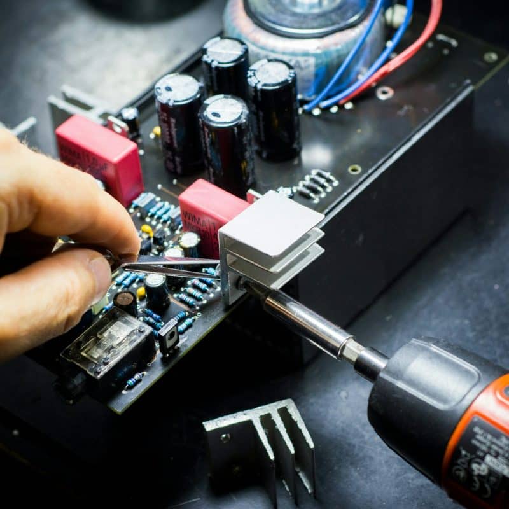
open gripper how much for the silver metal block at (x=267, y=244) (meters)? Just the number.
0.024
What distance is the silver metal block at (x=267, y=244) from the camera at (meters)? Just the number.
0.420
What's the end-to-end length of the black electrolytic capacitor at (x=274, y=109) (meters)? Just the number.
0.034
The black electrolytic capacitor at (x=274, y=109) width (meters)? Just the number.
0.016
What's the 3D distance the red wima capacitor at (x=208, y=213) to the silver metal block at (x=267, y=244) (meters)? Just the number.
0.036
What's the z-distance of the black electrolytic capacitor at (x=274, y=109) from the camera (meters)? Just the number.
0.473
